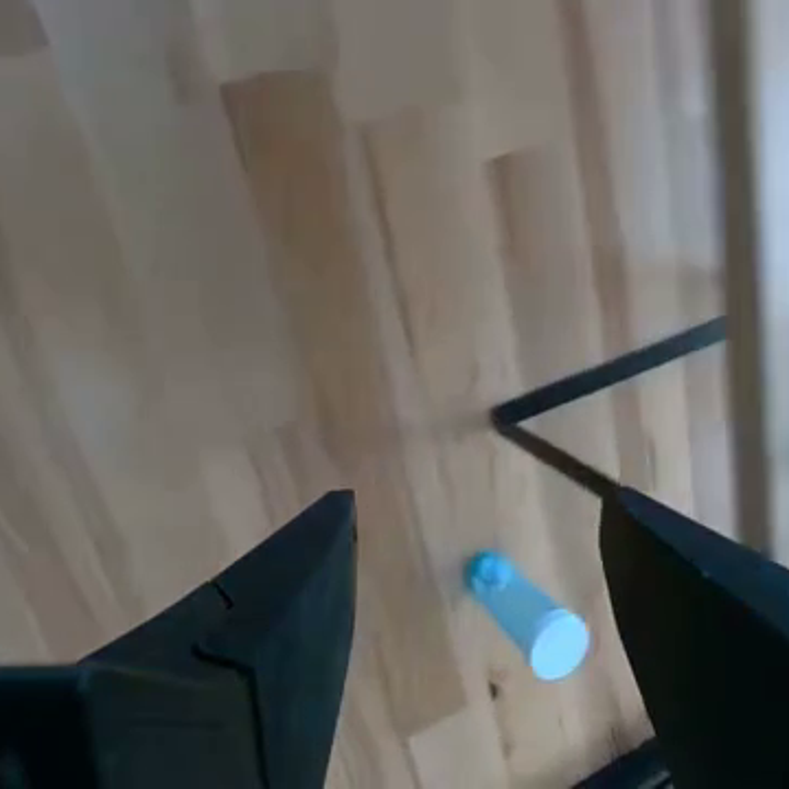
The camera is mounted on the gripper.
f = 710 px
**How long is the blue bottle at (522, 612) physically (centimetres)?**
6.7 centimetres.

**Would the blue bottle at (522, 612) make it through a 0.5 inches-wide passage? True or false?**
False.

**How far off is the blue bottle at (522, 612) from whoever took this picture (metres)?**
0.280 metres.

